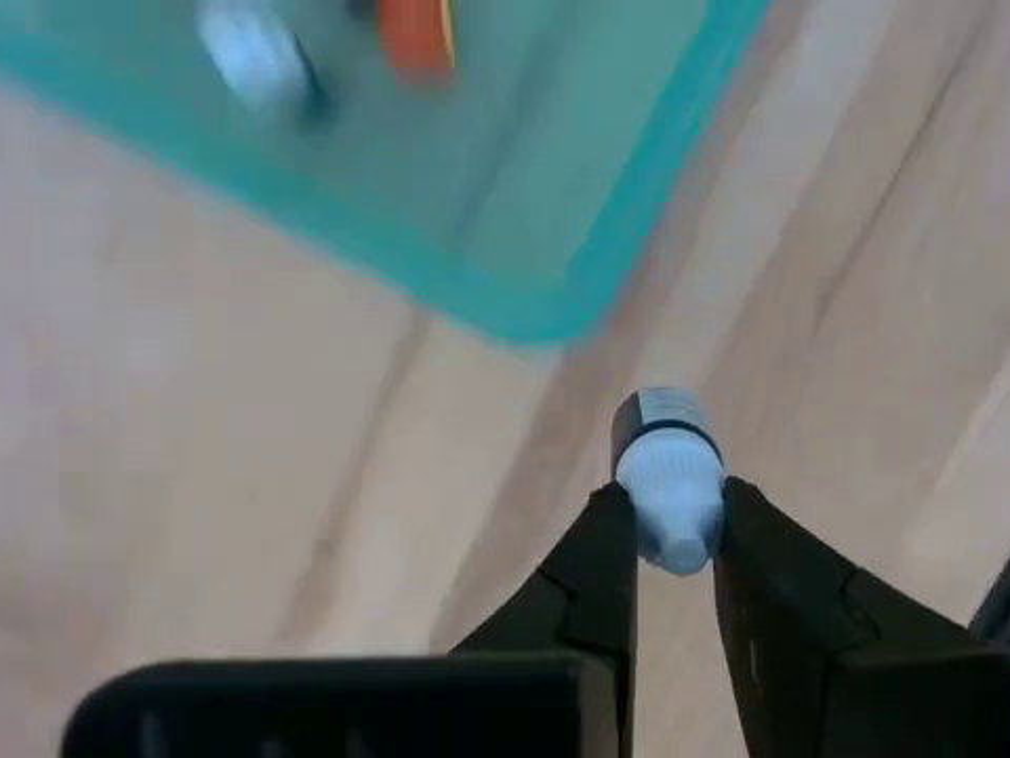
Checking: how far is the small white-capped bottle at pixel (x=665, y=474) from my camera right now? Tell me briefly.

The range from the camera to the small white-capped bottle at pixel (x=665, y=474) is 9.8 centimeters.

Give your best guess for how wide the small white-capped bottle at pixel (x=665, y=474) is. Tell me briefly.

The small white-capped bottle at pixel (x=665, y=474) is approximately 1.5 centimeters in width.

